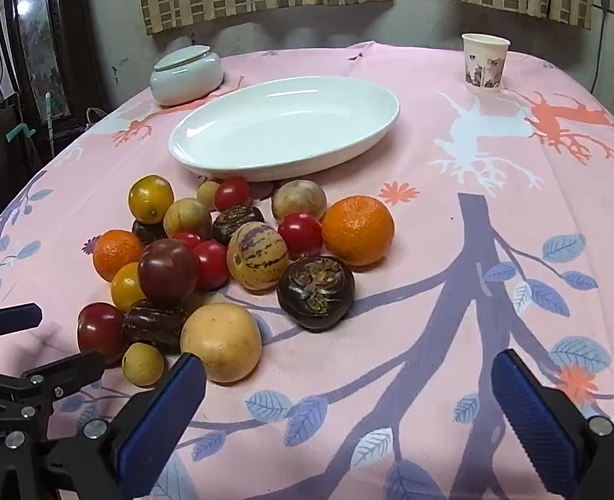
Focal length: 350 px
Estimate how far from the lens the point at [266, 468] is. Report lengths in mm. Roughly is fine. Leave out the unit.
=> 140
Seen from the camera, which is farther off, the point at [156, 28] or the point at [543, 213]?
=> point at [156, 28]
For my depth test, please say which of the point at [479, 415] and the point at [567, 8] is the farther object.
=> point at [567, 8]
Which one is closer to the lens, the point at [566, 40] or the point at [64, 262], in this image?
=> point at [64, 262]
Between the point at [64, 262] and the point at [156, 28], what's the distance (mm)? Roughly is fine. Leave out the unit.
=> 1201
